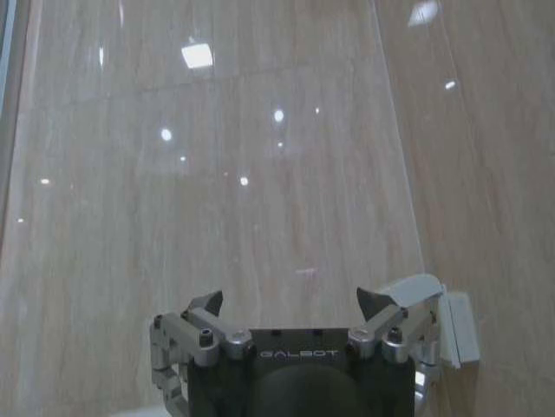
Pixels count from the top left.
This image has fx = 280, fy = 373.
- Depth reading at the wall @ column 290, row 304?
[a] 104 centimetres [b] 177 centimetres [c] 61 centimetres
- c
- Please tell me whether the point at column 173, row 269 or the point at column 126, row 121 is farther from the camera.
[a] the point at column 126, row 121 [b] the point at column 173, row 269
- a
- Q: distance between the point at column 127, row 153 and the wall @ column 290, row 304?
[a] 54 centimetres [b] 19 centimetres [c] 32 centimetres
- a
- Find which of the point at column 495, row 91 and the point at column 127, row 153 lies farther from the camera.
[a] the point at column 495, row 91 [b] the point at column 127, row 153
- b
- Range to the point at column 194, row 220?
[a] 70 centimetres [b] 199 centimetres [c] 41 centimetres [d] 118 centimetres
- a
